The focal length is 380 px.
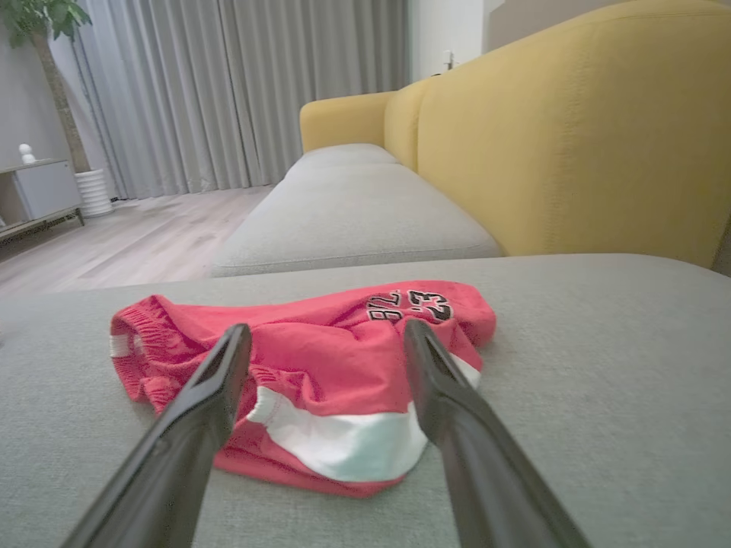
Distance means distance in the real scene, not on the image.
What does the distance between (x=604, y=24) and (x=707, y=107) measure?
0.604 feet

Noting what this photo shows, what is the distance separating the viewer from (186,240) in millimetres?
2131

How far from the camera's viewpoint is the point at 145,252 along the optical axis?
6.413 ft

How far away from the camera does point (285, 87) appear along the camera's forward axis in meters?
3.492

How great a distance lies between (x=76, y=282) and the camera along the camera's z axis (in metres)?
1.592

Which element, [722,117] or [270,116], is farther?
[270,116]

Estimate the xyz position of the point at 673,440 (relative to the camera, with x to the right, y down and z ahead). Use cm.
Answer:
(17.9, 9.7, 22.7)

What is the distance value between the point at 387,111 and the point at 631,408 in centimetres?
260.5

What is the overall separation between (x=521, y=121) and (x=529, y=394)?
0.567m

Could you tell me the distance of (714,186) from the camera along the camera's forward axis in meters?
0.613

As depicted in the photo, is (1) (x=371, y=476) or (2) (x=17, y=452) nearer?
(1) (x=371, y=476)

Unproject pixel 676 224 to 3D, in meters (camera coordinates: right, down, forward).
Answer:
(0.479, -0.076, 0.631)

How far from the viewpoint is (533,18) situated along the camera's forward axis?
1300mm

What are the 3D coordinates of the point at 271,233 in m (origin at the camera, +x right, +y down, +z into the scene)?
(-0.192, -0.083, 0.757)

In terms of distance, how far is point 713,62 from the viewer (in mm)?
553

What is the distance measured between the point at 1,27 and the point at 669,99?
393.0 cm

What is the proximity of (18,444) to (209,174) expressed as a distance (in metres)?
3.870

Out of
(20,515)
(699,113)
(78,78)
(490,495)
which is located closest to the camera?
(490,495)

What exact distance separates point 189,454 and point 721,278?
1.933 feet

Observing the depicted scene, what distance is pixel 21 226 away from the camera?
213.1 cm

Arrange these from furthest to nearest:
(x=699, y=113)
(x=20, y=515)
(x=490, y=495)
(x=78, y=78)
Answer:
1. (x=78, y=78)
2. (x=699, y=113)
3. (x=20, y=515)
4. (x=490, y=495)

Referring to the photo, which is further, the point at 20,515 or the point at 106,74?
the point at 106,74

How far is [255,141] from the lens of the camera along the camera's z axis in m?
3.631
